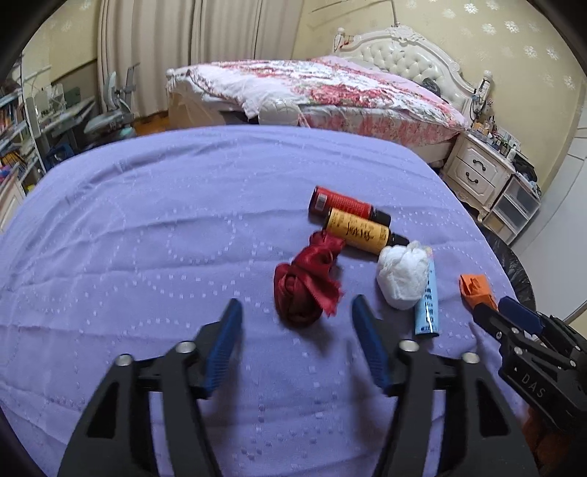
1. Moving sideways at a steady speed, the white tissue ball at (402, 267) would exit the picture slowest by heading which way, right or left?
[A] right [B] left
B
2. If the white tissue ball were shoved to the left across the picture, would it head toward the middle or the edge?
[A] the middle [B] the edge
A
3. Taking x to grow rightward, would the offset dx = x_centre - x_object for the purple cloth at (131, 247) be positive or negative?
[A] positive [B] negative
A
